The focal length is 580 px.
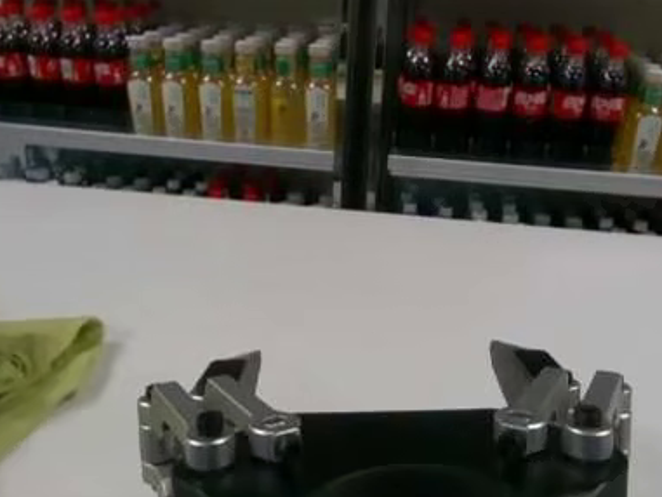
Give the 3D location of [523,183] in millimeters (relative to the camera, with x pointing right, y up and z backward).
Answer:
(368, 124, -1075)

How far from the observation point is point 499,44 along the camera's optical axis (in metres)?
1.03

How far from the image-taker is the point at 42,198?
647 mm

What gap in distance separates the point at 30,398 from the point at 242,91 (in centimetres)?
87.3

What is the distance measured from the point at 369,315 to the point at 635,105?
84.5 centimetres

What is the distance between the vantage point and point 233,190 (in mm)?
1283

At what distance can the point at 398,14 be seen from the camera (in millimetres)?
991

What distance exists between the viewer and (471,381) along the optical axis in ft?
1.25

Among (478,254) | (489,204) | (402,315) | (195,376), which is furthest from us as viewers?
(489,204)

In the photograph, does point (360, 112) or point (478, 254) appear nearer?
point (478, 254)

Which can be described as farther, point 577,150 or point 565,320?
point 577,150

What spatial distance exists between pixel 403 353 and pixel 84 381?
20.9 cm

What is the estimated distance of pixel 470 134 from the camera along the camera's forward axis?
109.9cm

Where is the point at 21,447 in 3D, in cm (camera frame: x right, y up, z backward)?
(-16.6, -10.7, -32.1)

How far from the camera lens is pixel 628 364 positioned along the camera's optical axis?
1.313 ft

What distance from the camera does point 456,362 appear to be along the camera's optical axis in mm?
398

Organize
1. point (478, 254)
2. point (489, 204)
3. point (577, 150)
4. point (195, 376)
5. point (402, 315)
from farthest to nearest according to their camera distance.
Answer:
1. point (489, 204)
2. point (577, 150)
3. point (478, 254)
4. point (402, 315)
5. point (195, 376)

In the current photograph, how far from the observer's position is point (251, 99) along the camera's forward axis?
113.2 centimetres

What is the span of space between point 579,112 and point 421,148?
0.987ft

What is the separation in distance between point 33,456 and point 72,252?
25.3 centimetres

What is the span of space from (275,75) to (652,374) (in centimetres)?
91.5

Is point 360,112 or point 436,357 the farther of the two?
point 360,112

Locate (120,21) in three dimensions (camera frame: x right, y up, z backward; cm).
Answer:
(-41.8, 45.3, -116.3)
